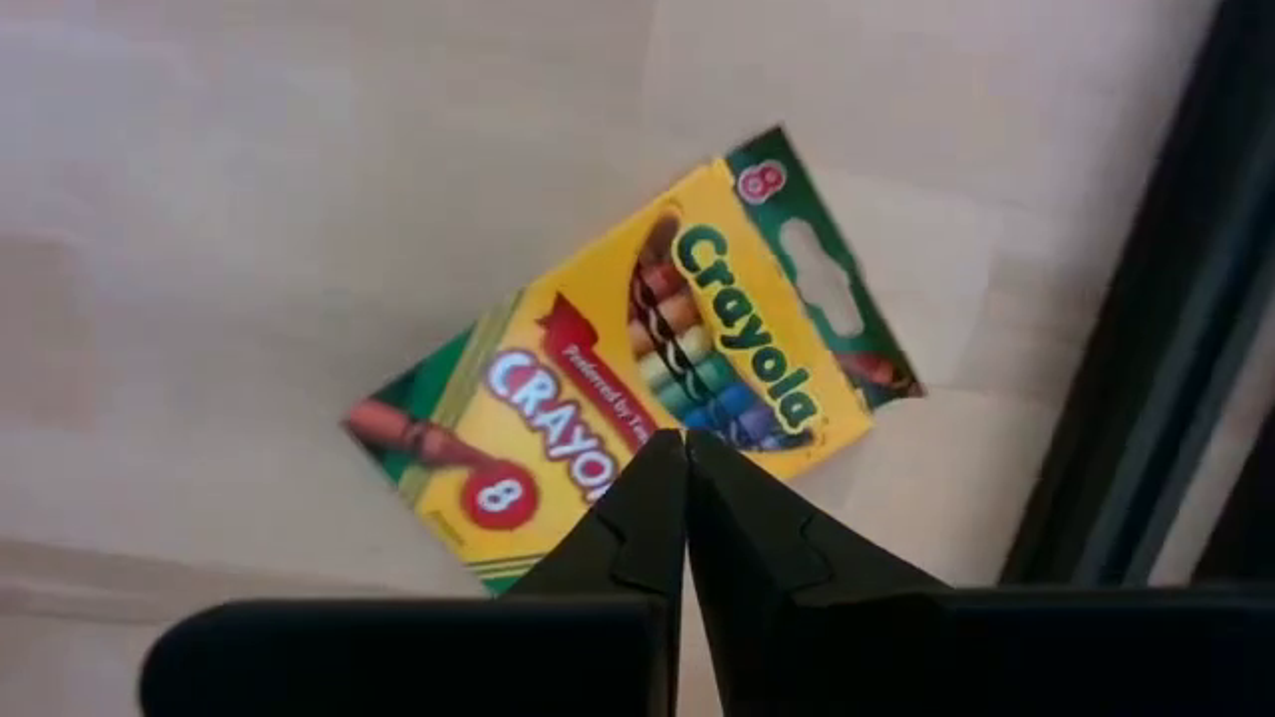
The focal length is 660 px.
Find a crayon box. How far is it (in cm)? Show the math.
Pixel: (702, 327)
Edges: (441, 534), (849, 253)
Size in pixels = sqrt((849 - 441)^2 + (534 - 253)^2) = 495 px
Physical size: about 11.5 cm
Distance = focal length * physical size / size in pixels = 660 * 11.5 / 495 = 15.3 cm
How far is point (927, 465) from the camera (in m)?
0.164
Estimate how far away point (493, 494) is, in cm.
15.1
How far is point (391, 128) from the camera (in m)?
0.138
